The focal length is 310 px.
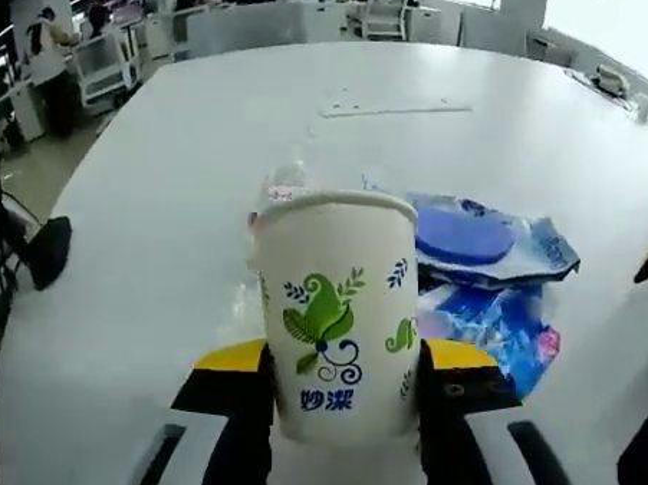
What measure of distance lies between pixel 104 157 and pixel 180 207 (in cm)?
25.3

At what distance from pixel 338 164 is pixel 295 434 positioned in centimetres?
32.0

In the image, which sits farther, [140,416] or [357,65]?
[357,65]

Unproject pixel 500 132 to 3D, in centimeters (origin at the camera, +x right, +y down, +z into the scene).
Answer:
(30.2, -18.3, 43.1)

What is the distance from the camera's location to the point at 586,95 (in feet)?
2.328

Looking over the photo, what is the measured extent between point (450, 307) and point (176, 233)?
0.871 ft

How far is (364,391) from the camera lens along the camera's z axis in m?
0.083

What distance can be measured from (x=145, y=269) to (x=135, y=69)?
2.766 m

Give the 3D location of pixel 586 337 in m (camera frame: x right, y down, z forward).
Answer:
(0.236, 0.098, 0.191)

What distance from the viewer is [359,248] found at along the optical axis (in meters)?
0.086

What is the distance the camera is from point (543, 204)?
311 millimetres

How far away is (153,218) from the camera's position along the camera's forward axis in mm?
306

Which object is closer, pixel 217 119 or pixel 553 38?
pixel 217 119

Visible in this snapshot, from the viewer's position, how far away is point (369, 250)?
86mm

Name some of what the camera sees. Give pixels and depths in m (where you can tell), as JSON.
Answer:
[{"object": "blue plastic bag", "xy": [499, 322], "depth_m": 0.179}, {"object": "clear water bottle", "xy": [288, 175]}, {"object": "thin cable", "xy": [394, 108]}, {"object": "white paper cup", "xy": [338, 307], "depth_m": 0.084}, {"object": "white table", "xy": [151, 227], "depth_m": 0.297}, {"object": "blue lid", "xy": [482, 238], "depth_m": 0.245}]

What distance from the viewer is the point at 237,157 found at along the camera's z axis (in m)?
0.380

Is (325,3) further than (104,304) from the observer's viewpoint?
Yes

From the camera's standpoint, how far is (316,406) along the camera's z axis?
0.085 metres
